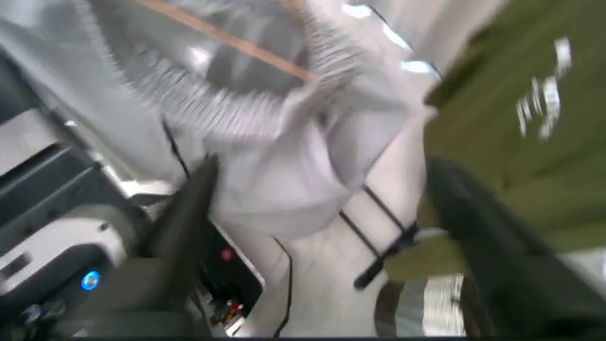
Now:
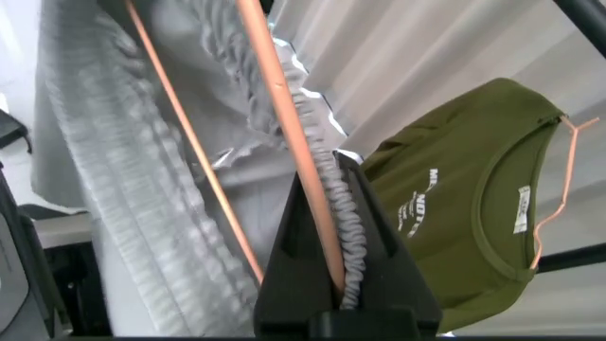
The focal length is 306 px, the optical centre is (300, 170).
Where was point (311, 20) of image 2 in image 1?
out of view
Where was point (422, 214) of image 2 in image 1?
[556, 101]
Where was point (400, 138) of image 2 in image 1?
[498, 21]
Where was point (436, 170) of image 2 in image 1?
[564, 41]
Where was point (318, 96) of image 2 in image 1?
[368, 12]
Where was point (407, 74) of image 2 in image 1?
out of view
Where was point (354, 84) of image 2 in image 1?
out of view
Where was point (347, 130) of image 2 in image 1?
[411, 40]
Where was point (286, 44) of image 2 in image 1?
out of view
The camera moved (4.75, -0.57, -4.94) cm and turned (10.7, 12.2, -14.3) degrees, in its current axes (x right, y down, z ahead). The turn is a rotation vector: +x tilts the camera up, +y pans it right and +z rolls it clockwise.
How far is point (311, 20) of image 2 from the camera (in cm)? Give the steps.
In image 1: out of view, so can't triangulate
Depth: about 161.4 cm
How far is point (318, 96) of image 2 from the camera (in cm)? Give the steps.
In image 1: (368, 12)
Lens distortion: small
Corrected for the turn = (368, 12) rotated by (-10.7, -12.2, 14.3) degrees = (326, 94)
Disparity in x = 326 - 318 = 8 px, too small to triangulate
Depth: about 172.5 cm
